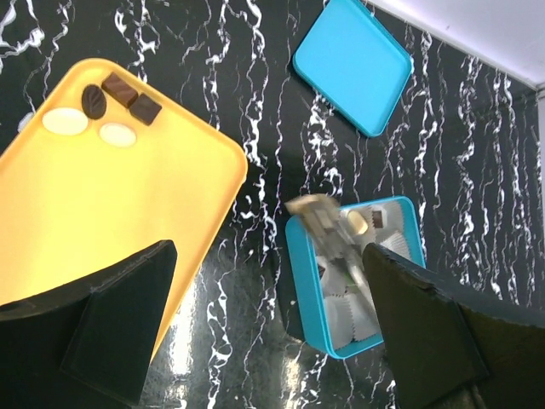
Give me the range from the camera to the spot at pixel (174, 42).
Approx. 0.410 m.
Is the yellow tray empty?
No, it isn't.
Distance of the yellow tray located at (111, 204) from the lens?
Approx. 0.359 m.
I'm checking: the spot at pixel (307, 388) further than 1 m from the camera? (yes/no)
No.
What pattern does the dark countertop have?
White marble-like veins
How far does the spot at pixel (507, 172) sit from the spot at pixel (414, 28)?
Approx. 0.356 m.
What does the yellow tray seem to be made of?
It seems to be made of smooth plastic.
